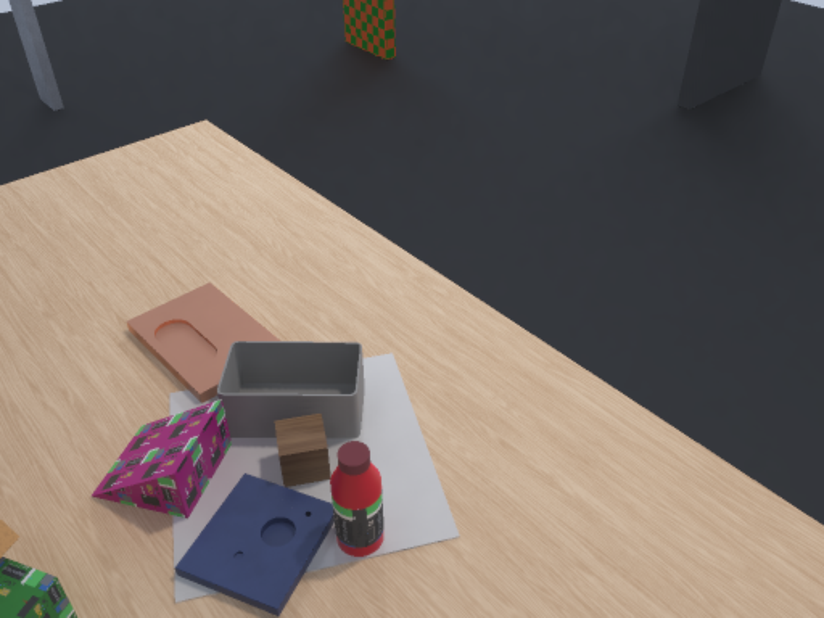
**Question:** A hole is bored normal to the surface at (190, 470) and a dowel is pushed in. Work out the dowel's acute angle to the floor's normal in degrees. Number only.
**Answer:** 90

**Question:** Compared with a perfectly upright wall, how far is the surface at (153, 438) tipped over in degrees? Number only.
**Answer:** 58

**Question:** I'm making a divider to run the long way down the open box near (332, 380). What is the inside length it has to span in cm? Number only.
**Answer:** 15.1

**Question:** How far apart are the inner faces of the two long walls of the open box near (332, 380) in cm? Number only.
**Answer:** 8.5

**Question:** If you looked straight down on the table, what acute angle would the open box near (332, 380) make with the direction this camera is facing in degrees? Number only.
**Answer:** 89

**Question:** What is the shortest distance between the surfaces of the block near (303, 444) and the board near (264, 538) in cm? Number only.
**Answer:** 0.7

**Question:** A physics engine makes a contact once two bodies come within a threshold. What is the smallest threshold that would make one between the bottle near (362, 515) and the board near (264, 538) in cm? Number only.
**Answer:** 0.8

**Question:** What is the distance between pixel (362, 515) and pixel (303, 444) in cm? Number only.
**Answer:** 12.2

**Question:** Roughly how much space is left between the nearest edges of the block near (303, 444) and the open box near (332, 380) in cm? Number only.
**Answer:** 0.9

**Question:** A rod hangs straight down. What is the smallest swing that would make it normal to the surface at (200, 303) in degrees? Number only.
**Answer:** 0

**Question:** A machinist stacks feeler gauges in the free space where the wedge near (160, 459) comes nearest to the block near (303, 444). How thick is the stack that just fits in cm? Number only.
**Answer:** 5.8

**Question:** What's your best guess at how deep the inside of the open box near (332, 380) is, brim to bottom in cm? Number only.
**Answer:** 6.7

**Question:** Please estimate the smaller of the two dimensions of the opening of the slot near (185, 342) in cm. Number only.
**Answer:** 4.9

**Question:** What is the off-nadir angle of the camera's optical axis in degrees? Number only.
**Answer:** 51

